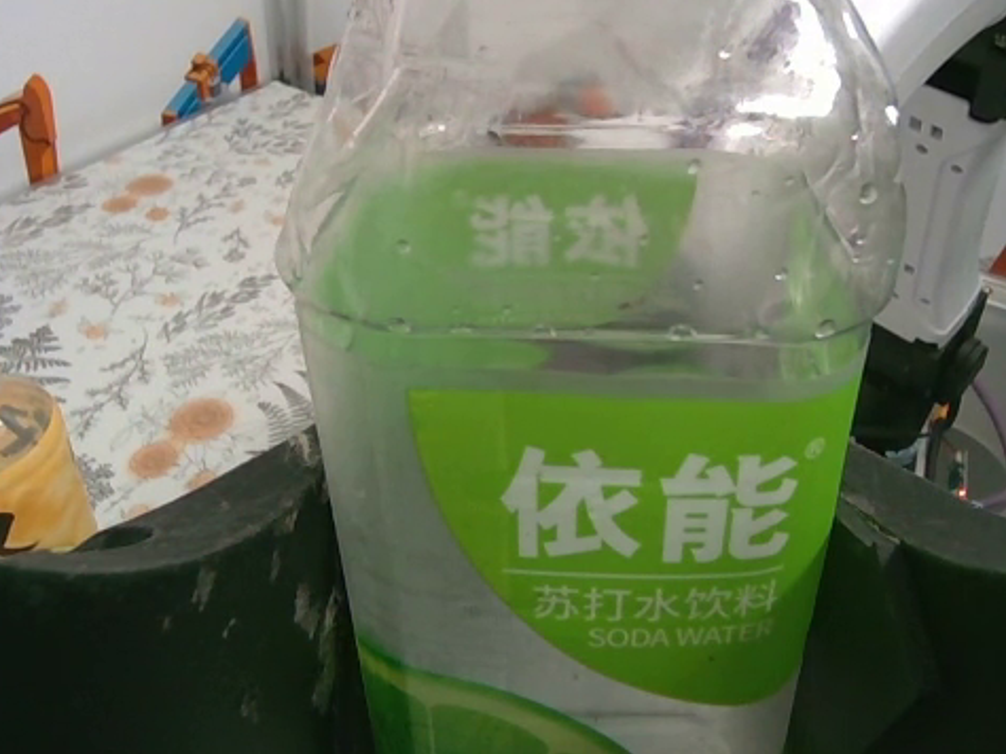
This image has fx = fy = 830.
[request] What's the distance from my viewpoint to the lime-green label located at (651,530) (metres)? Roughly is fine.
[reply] 0.08 metres or so.
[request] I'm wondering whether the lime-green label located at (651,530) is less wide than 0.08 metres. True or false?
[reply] True
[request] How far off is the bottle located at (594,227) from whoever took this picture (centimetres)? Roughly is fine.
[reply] It's about 7 centimetres away.
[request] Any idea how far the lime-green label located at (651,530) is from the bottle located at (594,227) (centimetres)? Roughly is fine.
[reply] Roughly 3 centimetres in a straight line.
